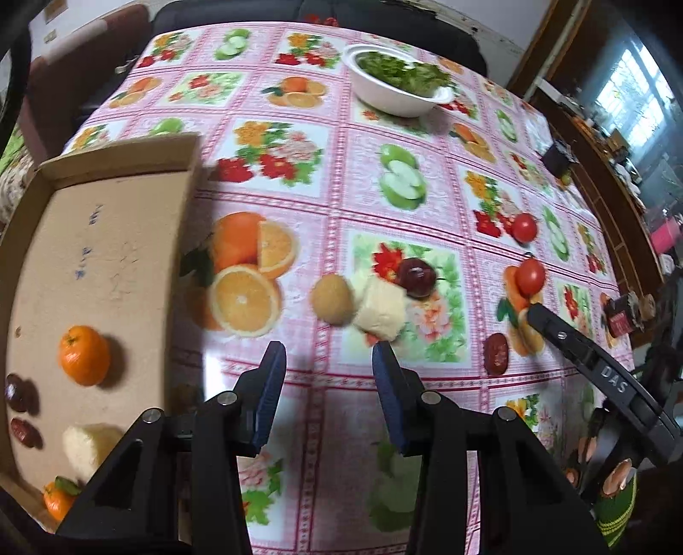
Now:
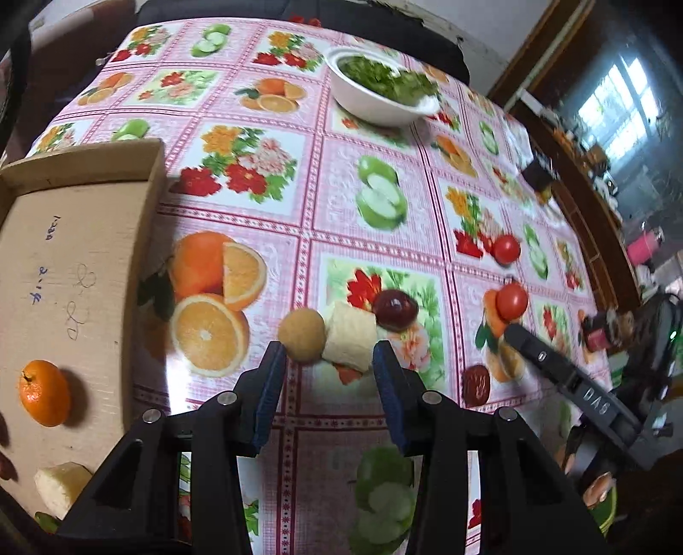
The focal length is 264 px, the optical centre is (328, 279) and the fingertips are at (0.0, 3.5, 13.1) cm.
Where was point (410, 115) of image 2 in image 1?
[426, 106]
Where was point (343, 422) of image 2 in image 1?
[369, 383]
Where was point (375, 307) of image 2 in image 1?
[399, 275]
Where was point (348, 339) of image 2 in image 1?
[372, 306]
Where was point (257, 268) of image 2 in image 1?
[290, 242]
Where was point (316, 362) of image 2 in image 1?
[345, 325]
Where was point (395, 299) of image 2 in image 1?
[417, 267]
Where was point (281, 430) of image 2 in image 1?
[310, 387]
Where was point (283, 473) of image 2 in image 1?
[310, 431]
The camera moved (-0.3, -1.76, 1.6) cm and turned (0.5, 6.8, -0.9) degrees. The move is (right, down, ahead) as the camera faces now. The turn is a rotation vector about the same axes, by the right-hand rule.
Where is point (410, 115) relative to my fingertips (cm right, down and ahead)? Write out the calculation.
Same point in image 1: (426, 106)
Lens distortion: too large to triangulate
Depth by eye ≈ 23.2 cm
Right of the camera ≈ 8.7 cm
Down from the camera ≈ -17.5 cm
From the fingertips = (right, down, depth) − fingertips = (8.7, -17.5, 23.2) − (0.0, 3.5, 13.1) = (8.7, -21.0, 10.1) cm
Would the fingertips close on that exact spot? no
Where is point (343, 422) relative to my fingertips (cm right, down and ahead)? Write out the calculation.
Same point in image 1: (369, 383)
Lens distortion: too large to triangulate
Depth by eye ≈ 13.5 cm
Right of the camera ≈ 0.9 cm
Down from the camera ≈ 8.2 cm
From the fingertips = (right, down, depth) − fingertips = (0.9, 8.2, 13.5) − (0.0, 3.5, 13.1) = (0.9, 4.7, 0.4) cm
Would the fingertips close on that exact spot? no
